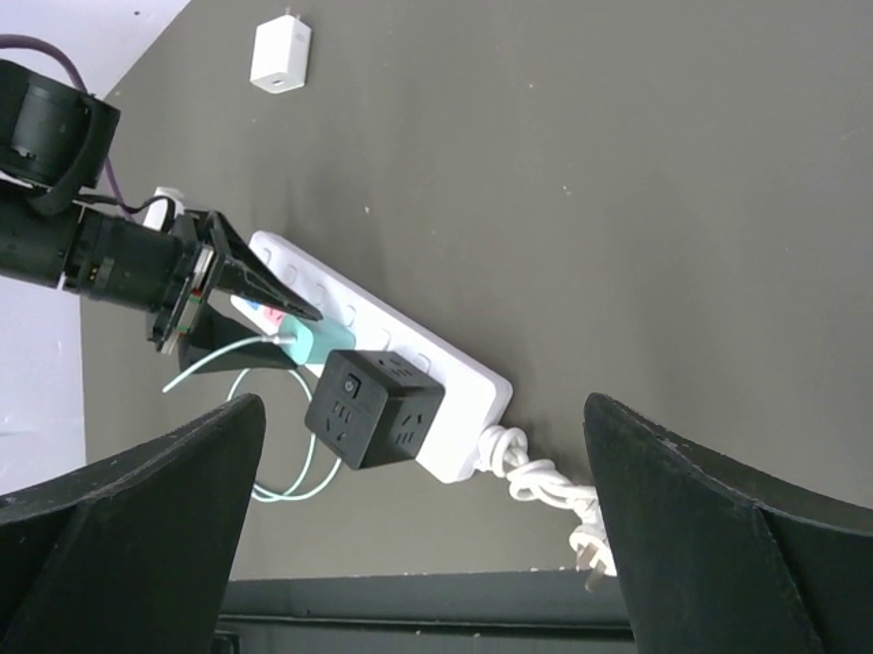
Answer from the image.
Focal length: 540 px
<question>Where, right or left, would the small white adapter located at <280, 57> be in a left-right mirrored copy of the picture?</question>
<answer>Right.</answer>
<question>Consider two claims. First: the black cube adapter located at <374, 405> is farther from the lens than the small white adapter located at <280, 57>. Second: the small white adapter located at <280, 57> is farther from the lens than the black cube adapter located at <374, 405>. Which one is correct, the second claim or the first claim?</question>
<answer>The second claim.</answer>
